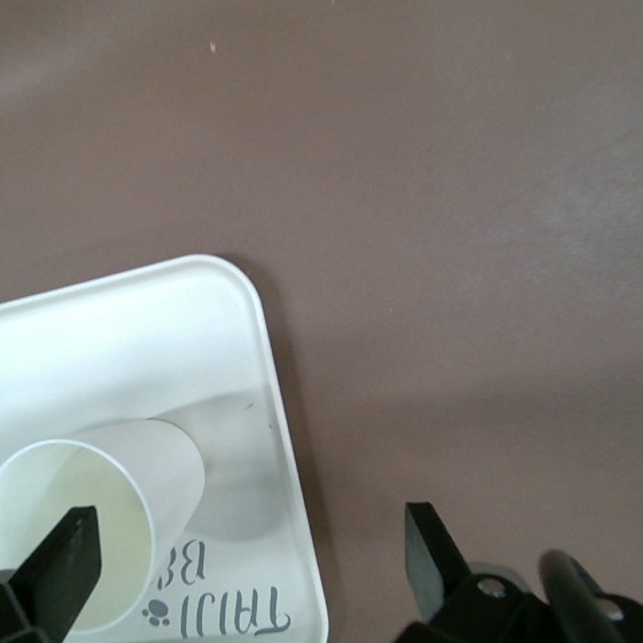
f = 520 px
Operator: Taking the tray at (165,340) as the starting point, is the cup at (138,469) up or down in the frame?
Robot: down
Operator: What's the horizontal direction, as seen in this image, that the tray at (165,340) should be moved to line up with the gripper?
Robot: right
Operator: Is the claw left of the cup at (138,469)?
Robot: no
